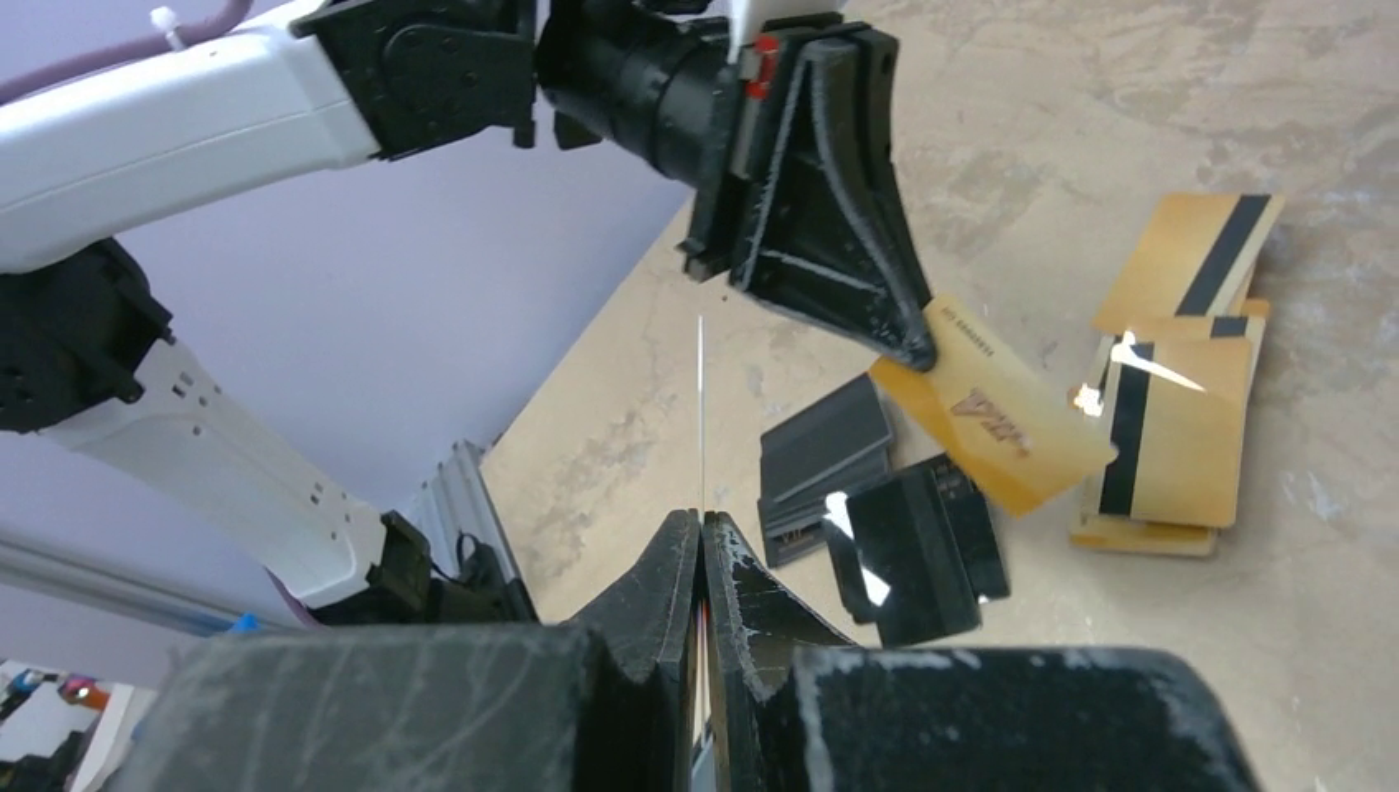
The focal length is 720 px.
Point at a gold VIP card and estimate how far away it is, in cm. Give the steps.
Location: (1026, 446)
Edge pixels: (951, 455), (1031, 369)
Span in pixels = sqrt((1031 - 951)^2 + (455 - 369)^2) = 117 px
Real span: about 4.5 cm
Distance = focal length * real span / span in pixels = 720 * 4.5 / 117 = 27.7 cm
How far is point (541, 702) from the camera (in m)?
0.031
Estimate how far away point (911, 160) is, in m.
0.553
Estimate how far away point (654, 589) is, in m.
0.095
